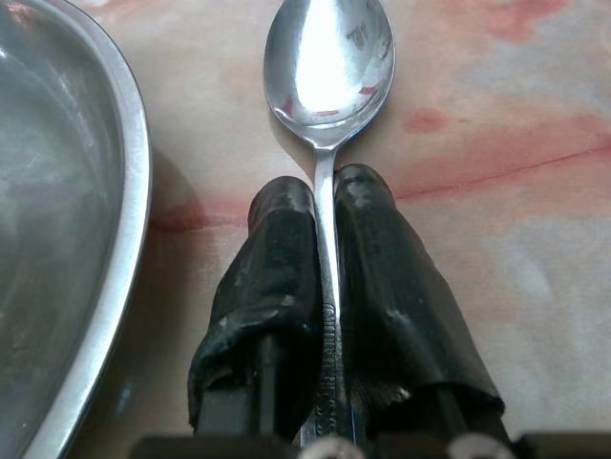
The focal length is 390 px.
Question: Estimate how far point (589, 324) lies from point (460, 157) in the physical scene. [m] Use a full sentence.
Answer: The straight-line distance between point (460, 157) and point (589, 324) is 0.051 meters.

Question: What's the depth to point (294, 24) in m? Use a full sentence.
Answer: In this image, the depth of point (294, 24) is roughly 0.113 meters.

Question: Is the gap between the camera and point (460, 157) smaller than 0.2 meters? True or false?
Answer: True

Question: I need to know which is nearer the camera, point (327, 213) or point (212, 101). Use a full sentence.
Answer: In this photo, of point (327, 213) and point (212, 101), the one closer to the camera is point (327, 213).

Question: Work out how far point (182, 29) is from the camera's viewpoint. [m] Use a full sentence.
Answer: Point (182, 29) has a depth from the camera of 0.145 meters.

